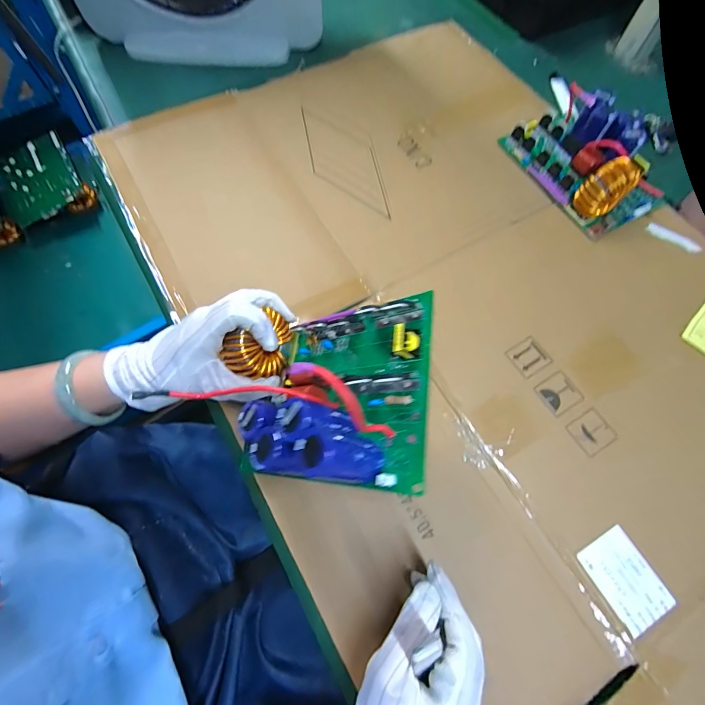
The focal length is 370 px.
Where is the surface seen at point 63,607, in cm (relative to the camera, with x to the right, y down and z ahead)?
(-19.1, 16.9, 24.6)

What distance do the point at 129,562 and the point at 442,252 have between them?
440 mm

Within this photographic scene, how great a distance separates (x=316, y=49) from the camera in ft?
2.00

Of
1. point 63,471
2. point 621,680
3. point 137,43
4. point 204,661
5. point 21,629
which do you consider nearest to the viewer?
point 21,629

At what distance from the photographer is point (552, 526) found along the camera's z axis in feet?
1.11

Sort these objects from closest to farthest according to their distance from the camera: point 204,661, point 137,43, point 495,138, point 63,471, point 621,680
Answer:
1. point 621,680
2. point 204,661
3. point 63,471
4. point 495,138
5. point 137,43

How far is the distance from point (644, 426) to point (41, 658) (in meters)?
0.51

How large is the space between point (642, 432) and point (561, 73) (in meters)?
0.59

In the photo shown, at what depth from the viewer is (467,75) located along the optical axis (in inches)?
22.93

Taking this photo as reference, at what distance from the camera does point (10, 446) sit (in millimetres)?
335

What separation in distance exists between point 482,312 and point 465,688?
329mm

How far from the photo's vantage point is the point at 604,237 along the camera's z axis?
46.7 centimetres

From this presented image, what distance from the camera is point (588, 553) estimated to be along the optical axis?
0.33 m

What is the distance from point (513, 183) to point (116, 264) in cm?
72.6

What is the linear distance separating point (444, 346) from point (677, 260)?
12.44 inches

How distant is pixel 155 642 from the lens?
0.30 m

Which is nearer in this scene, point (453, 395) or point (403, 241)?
point (453, 395)

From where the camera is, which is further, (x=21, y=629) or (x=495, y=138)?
(x=495, y=138)

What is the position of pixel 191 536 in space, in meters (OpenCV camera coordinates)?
(-0.173, 0.197, 0.399)

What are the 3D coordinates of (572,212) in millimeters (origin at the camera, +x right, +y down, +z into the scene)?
(279, -177, 472)

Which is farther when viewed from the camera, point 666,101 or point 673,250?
point 666,101

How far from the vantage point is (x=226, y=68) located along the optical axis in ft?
1.97

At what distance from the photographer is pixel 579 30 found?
0.64 m
